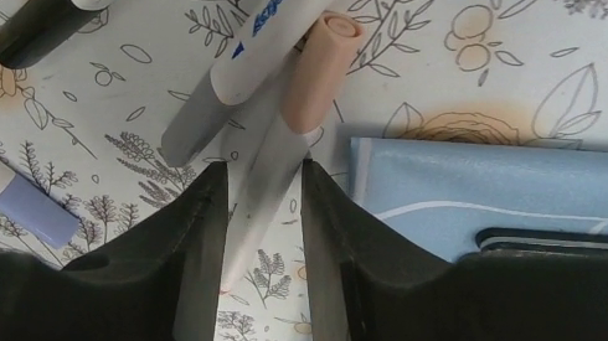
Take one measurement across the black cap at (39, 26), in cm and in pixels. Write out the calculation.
Real size ≈ 1.2 cm
Endpoints: (23, 6), (56, 46)
Size in pixels = √((56 - 23)² + (46 - 6)²) = 52 px
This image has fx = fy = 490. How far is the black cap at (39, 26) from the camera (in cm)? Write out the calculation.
Distance from the camera = focal length · real size / size in pixels = 490 · 1.2 / 52 = 11.3 cm
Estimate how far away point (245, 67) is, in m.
0.117
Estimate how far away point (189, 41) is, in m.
0.125
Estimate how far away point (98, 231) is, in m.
0.183
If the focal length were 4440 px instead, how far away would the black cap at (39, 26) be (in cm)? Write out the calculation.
Distance from the camera = focal length · real size / size in pixels = 4440 · 1.2 / 52 = 102.5 cm
